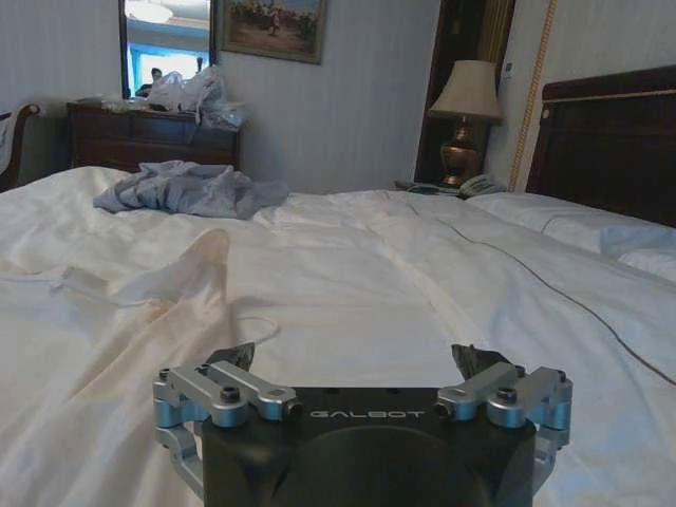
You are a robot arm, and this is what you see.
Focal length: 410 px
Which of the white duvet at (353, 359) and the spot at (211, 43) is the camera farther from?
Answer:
The spot at (211, 43)
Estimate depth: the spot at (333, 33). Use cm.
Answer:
338 centimeters
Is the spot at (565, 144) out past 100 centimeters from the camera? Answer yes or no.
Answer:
Yes
